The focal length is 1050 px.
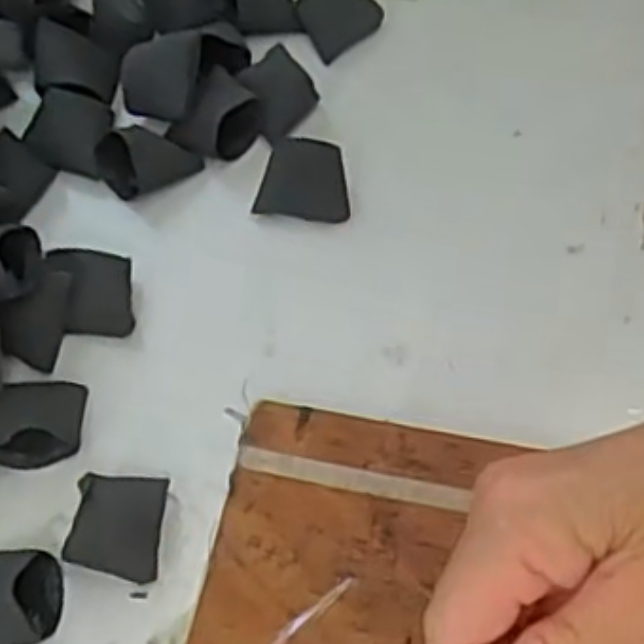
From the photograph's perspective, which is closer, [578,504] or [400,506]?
[578,504]

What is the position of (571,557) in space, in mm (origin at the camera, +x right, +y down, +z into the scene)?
(60, 57, 248)

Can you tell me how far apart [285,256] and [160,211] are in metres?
0.064

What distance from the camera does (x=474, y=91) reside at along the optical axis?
523mm

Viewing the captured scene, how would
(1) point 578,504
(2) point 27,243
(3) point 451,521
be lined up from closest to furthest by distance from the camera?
(1) point 578,504
(3) point 451,521
(2) point 27,243

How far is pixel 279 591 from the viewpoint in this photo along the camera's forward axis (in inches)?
15.67

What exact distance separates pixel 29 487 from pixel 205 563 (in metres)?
0.079

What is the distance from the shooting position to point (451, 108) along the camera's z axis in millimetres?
521

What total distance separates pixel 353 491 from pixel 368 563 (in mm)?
30

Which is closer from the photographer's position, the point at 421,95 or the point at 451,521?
the point at 451,521

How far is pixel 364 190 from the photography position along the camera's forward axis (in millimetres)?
502

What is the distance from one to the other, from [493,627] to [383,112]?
12.56 inches

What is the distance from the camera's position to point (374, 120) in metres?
0.518

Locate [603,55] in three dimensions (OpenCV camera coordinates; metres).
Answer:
(0.144, -0.136, 0.529)

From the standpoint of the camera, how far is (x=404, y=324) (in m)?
0.466

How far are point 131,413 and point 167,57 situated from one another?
0.562 ft

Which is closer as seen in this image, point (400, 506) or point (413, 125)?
point (400, 506)

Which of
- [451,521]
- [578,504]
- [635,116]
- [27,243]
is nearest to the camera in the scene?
[578,504]

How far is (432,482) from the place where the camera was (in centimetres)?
41.5

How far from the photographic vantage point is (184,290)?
0.479 m

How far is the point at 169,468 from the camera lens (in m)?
0.437

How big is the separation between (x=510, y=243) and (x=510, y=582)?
255mm

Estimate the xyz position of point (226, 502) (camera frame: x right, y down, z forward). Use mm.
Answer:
(-37, 71, 417)
